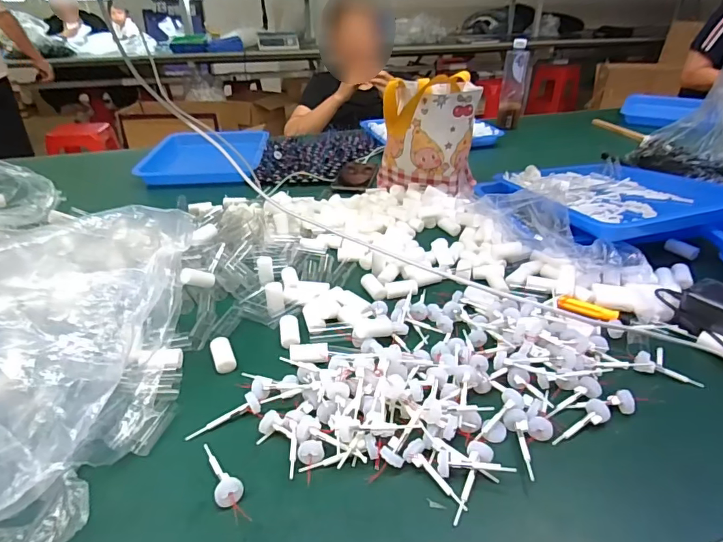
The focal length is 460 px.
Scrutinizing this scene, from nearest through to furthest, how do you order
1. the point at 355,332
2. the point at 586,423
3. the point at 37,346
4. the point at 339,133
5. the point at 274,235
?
1. the point at 37,346
2. the point at 586,423
3. the point at 355,332
4. the point at 274,235
5. the point at 339,133

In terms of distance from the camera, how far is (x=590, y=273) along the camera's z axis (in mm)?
615

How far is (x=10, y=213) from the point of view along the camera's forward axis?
802mm

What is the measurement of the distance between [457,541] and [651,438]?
0.215 m

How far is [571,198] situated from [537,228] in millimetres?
242

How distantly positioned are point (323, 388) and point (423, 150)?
55.5cm

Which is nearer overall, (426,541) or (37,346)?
(426,541)

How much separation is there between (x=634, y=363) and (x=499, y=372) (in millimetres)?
150

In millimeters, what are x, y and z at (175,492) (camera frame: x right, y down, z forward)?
(-146, 174, 359)

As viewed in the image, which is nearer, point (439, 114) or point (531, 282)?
point (531, 282)

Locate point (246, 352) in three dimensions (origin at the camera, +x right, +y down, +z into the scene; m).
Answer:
(-0.127, 0.089, 0.503)

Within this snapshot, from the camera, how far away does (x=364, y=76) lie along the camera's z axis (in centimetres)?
150.4

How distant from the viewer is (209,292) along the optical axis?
23.40 inches

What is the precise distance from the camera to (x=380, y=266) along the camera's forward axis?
63.9 centimetres

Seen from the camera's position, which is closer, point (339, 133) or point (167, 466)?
point (167, 466)

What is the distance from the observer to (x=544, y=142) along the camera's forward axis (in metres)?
1.444

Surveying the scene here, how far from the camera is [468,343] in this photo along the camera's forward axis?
0.495m

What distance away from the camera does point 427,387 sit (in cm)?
43.0

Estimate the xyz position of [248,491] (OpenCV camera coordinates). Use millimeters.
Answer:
(-89, 174, 361)

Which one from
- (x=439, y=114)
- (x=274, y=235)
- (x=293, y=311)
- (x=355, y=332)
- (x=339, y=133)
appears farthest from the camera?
(x=339, y=133)

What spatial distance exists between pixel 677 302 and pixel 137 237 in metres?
0.598

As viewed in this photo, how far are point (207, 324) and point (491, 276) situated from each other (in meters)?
0.373

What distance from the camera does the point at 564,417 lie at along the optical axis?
417mm
